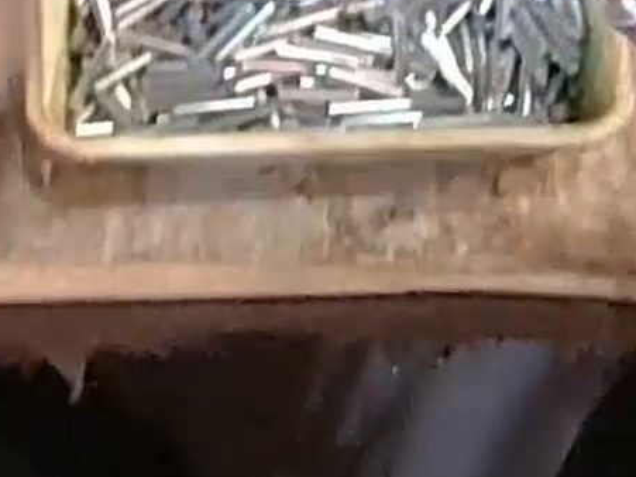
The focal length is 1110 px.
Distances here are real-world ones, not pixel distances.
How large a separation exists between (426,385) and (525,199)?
0.588 metres

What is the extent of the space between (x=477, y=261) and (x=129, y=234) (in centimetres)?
12.3

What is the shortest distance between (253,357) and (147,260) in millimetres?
579

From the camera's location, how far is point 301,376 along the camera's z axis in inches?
38.10

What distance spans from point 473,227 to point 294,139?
3.09 inches

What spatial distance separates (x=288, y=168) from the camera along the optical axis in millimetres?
394

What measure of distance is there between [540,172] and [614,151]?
2.8 cm

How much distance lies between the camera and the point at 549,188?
40.3 centimetres

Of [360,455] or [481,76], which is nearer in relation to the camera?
[481,76]

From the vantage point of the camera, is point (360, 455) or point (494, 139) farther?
point (360, 455)

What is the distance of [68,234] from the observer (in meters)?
0.393

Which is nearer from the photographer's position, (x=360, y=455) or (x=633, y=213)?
(x=633, y=213)

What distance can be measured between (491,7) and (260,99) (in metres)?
0.089

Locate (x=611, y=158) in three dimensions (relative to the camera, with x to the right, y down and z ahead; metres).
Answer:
(0.105, -0.029, 0.404)

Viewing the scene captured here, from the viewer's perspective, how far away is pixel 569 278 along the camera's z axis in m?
0.390

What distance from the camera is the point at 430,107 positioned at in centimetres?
39.5

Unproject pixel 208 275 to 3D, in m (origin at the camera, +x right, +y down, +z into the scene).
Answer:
(-0.038, 0.013, 0.388)

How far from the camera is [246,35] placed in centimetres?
37.5

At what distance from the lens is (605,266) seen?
398 millimetres

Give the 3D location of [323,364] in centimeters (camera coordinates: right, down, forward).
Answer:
(0.4, 10.7, 97.2)

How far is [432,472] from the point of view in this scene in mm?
967
